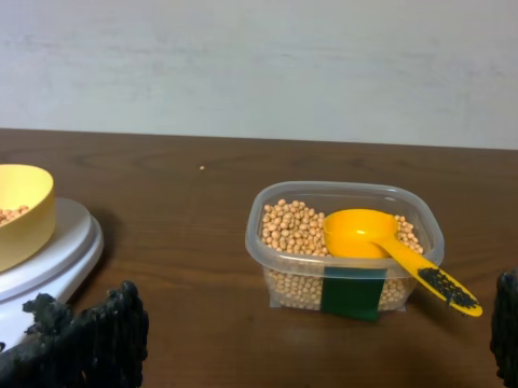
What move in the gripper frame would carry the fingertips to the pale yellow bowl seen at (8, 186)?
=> Left: 28.4 cm, down: 5.9 cm, forward: 22.3 cm
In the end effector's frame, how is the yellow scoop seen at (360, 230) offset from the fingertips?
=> Right: 4.4 cm, down: 9.0 cm, forward: 20.0 cm
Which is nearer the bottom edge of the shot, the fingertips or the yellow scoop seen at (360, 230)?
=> The fingertips
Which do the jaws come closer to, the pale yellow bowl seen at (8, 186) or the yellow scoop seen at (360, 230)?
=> The yellow scoop
